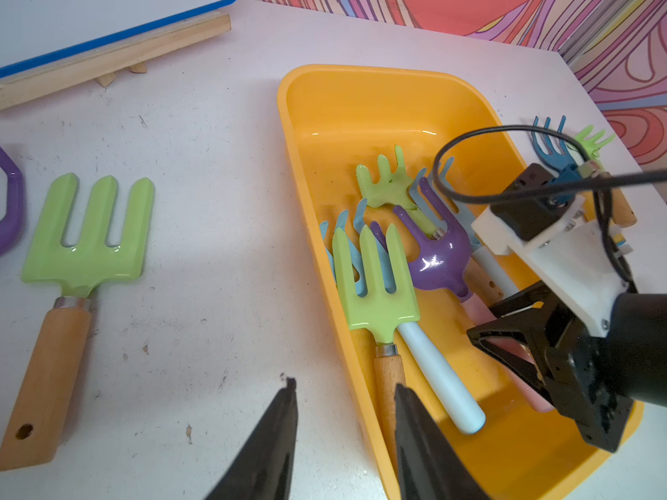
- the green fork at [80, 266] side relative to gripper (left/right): left
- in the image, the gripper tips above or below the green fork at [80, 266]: below
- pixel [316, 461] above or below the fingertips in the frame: below
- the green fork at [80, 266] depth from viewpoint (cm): 20.2
